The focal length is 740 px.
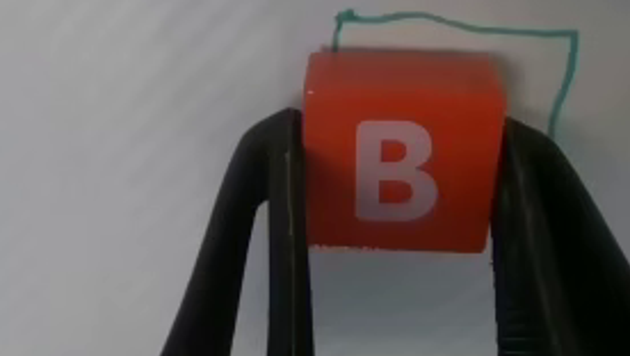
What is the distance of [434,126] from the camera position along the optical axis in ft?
0.361

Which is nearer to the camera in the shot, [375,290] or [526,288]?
[526,288]

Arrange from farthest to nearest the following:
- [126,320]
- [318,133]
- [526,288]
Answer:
[126,320] > [318,133] > [526,288]

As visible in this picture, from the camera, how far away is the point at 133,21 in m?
0.125

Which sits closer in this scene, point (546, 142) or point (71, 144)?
point (546, 142)

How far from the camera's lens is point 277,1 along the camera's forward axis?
121 millimetres

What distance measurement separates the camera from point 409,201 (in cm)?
11.6

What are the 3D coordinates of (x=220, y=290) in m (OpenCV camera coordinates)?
(-0.012, 0.014, 0.093)

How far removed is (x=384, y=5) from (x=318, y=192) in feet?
0.107

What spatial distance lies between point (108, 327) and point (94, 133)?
47 mm

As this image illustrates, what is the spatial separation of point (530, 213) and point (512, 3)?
39mm

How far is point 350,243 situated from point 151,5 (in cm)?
5.1

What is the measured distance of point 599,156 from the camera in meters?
0.131

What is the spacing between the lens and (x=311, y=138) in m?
0.113

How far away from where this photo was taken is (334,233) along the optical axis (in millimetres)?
120

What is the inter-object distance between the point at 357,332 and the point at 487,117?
0.216ft

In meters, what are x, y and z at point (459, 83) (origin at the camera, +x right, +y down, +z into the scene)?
(0.022, -0.014, 0.110)

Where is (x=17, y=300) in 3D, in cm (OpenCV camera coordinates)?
(-6.3, 2.6, 15.8)

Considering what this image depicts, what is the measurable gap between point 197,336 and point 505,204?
0.162 ft

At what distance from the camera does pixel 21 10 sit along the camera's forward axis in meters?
0.125

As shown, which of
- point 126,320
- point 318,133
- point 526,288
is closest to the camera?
point 526,288

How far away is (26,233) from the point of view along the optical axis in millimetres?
149
